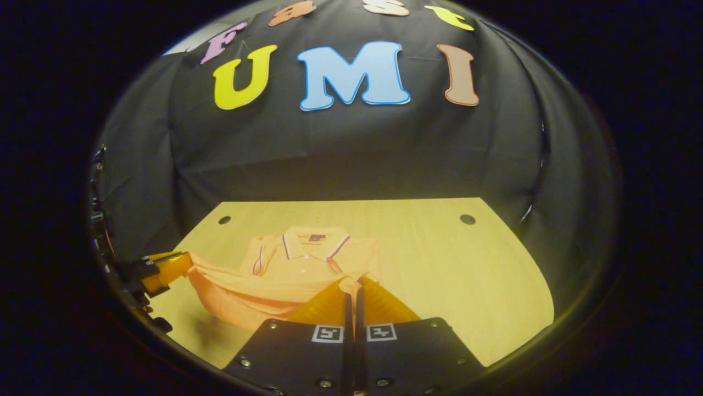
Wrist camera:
Between the surface at (408,260) and the surface at (385,103), the one more in the foreground is the surface at (408,260).
Between the surface at (358,270) and the surface at (346,300), the one more in the foreground is the surface at (346,300).
Between the surface at (453,252) and the surface at (433,195), the one more in the foreground is the surface at (453,252).
